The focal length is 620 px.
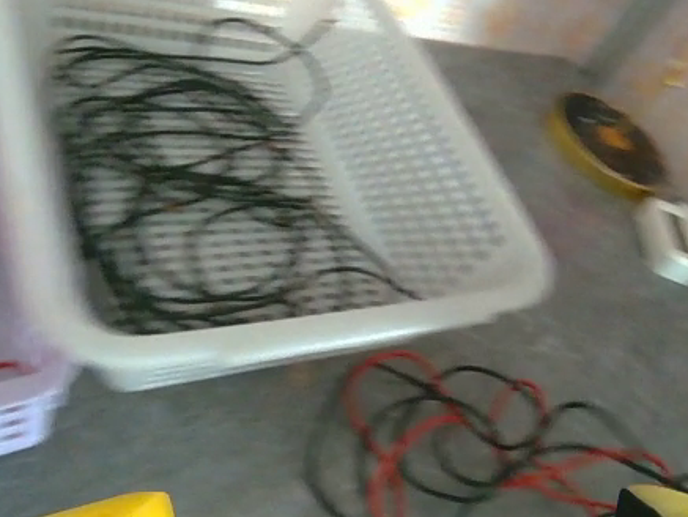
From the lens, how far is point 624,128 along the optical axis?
70.0 cm

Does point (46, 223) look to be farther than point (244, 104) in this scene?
No

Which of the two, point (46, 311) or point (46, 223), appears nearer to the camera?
point (46, 311)

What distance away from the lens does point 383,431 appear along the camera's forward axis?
0.36 m

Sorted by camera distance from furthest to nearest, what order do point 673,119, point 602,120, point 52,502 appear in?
point 673,119
point 602,120
point 52,502

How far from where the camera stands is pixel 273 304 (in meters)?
0.38

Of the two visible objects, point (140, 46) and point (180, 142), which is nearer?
point (180, 142)

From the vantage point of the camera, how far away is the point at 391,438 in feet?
1.19

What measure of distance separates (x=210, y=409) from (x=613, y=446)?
283 millimetres

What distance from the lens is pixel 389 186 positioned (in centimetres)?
44.0

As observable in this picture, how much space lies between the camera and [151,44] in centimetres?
48.2

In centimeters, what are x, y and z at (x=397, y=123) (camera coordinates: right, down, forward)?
(3.8, -9.5, 44.1)

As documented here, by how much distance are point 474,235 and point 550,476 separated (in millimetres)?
164

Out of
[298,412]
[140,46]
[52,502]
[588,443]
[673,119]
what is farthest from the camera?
[673,119]

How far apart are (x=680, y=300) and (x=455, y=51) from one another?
1.181 feet

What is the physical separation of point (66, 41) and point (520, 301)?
355mm

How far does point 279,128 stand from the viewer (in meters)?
0.48

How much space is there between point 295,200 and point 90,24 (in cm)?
19.5

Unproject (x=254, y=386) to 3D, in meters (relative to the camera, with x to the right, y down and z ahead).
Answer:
(-0.050, 0.073, 0.351)

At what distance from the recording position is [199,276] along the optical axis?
14.72 inches

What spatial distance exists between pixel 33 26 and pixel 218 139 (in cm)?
13.2

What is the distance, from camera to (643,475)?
415mm

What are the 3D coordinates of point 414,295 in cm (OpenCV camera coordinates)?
(4.7, 2.5, 40.7)
